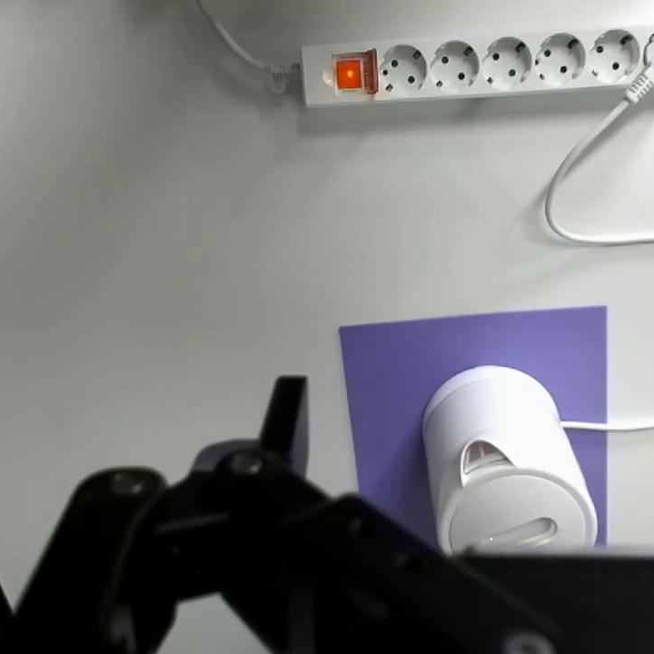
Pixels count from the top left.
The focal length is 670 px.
**Quick one: the white power strip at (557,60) narrower than 7.7cm? Answer yes or no.**
yes

**To put the white power strip where the orange switch is, should it go right or left in the photo?**
left

